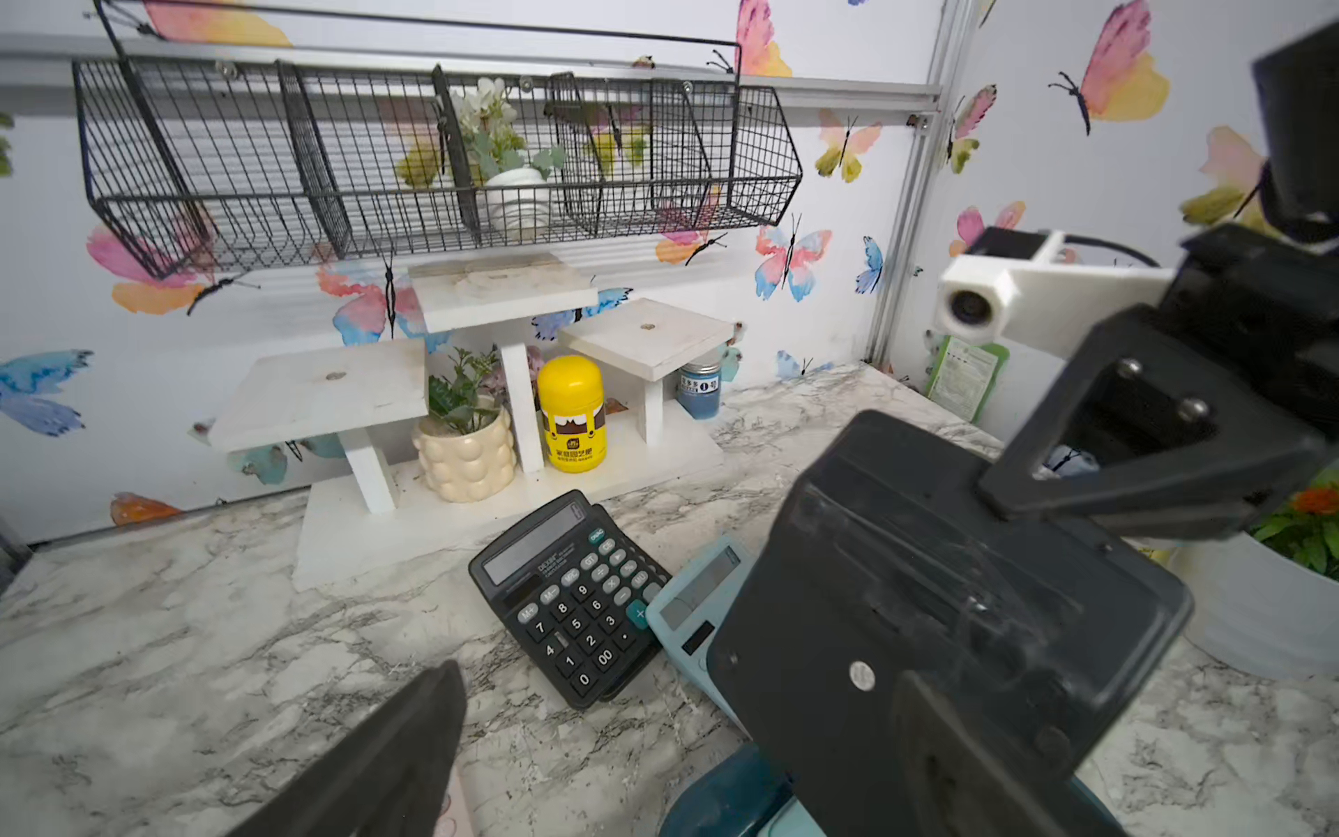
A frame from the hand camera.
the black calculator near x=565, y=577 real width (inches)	6.0
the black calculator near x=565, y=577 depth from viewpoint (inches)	15.7
